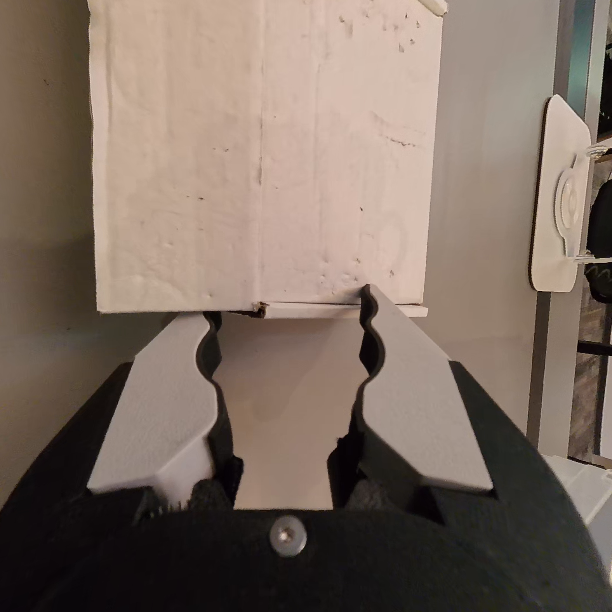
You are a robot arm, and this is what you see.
* **farthest of pixel (128, 45) and the white mailer box at (261, 140):** white mailer box at (261, 140)
* **estimated depth of pixel (405, 378) (inches):** 3.4
* **pixel (513, 383) distance from lens (inches):** 15.2
